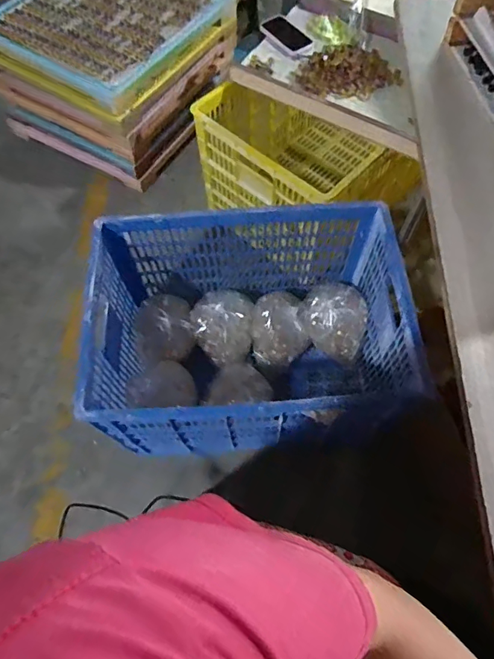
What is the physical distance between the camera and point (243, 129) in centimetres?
131.5

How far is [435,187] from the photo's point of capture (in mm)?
590

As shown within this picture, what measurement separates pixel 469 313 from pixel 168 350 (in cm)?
77.5

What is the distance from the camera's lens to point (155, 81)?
1.29 meters

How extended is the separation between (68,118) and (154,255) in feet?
2.21

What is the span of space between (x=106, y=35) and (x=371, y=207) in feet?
3.15

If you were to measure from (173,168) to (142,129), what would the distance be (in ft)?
0.58

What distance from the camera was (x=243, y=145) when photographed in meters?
1.12

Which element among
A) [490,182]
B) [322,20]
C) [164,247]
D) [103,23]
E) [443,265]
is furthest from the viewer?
[103,23]

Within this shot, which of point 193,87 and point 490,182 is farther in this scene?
point 193,87

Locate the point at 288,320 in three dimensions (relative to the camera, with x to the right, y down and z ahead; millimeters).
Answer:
(105, -23, 1122)

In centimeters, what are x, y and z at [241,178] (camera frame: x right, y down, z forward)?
(-1.4, -40.2, 119.2)

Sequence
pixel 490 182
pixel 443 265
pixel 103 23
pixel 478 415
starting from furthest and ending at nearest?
pixel 103 23, pixel 490 182, pixel 443 265, pixel 478 415

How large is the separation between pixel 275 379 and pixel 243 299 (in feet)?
0.77

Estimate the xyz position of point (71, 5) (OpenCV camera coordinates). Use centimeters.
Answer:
(-53.1, -98.4, 136.3)

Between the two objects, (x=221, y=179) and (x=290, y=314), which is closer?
(x=290, y=314)

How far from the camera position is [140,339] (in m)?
1.17

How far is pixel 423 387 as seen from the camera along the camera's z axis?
82.6 centimetres

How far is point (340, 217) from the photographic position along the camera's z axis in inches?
40.64

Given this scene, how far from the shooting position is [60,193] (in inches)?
67.53

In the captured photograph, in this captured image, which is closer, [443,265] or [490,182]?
[443,265]

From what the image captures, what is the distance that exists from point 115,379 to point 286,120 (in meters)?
0.99

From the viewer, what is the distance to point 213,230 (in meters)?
1.04
